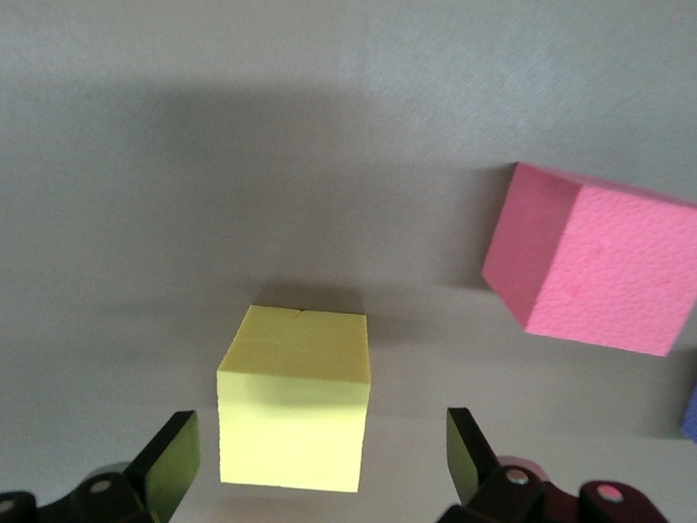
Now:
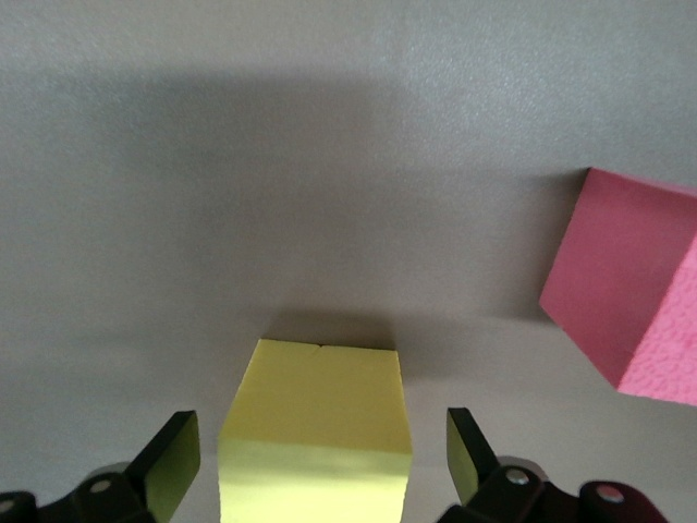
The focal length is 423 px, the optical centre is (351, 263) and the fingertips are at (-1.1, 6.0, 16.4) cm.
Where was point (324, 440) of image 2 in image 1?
[302, 374]
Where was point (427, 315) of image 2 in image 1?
[390, 284]
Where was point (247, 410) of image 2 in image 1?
[241, 354]
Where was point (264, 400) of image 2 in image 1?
[254, 347]
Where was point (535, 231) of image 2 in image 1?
[476, 214]
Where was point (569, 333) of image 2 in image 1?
[498, 294]
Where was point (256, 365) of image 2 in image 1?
[248, 323]
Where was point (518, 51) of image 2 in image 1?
[457, 69]
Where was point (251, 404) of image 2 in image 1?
[243, 350]
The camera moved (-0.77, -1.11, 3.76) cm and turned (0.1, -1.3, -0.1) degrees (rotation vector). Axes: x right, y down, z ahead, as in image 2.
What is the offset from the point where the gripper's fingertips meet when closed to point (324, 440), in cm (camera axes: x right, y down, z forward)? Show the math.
In image 1: (302, 374)
Lens distortion: small
With the camera's turn undone = (302, 374) rotated by (-0.1, 1.3, 0.1) degrees = (311, 374)
Shift in y = 374 − 440 = -66 px
Pixels from centre = 374 − 263 = 111 px
Depth = (focal length × move down − pixels from centre × move ahead) ÷ shift = (423 × (-1.11) − 111 × 3.76) ÷ (-66) = (-469.53 − 417.36) ÷ (-66) = -886.89 ÷ (-66) = 13.4 cm
Right of the camera = (x − centre x) × depth ÷ focal length = (324 − 351) × 13.4 ÷ 423 = -0.9 cm
Down from the camera = (y − centre y) × depth ÷ focal length = (440 − 263) × 13.4 ÷ 423 = 5.6 cm
Offset = (right, down, depth) − fingertips = (-0.9, 5.6, 13.4) − (-1.1, 6.0, 16.4) = (0.2, -0.4, -3.0) cm
Between the fingers? maybe
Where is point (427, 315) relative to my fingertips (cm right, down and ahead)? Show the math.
In image 1: (390, 284)
Lens distortion: small
With the camera's turn undone = (390, 284) rotated by (-0.1, 1.3, 0.1) degrees = (400, 285)
Shift in y = 285 − 315 = -30 px
Pixels from centre = 285 − 263 = 22 px
Depth = (focal length × move down − pixels from centre × move ahead) ÷ shift = (423 × (-1.11) − 22 × 3.76) ÷ (-30) = (-469.53 − 82.72) ÷ (-30) = -552.25 ÷ (-30) = 18.4 cm
Right of the camera = (x − centre x) × depth ÷ focal length = (427 − 351) × 18.4 ÷ 423 = 3.3 cm
Down from the camera = (y − centre y) × depth ÷ focal length = (315 − 263) × 18.4 ÷ 423 = 2.3 cm
Offset = (right, down, depth) − fingertips = (3.3, 2.3, 18.4) − (-1.1, 6.0, 16.4) = (4.4, -3.7, 2.0) cm
Between the fingers? no
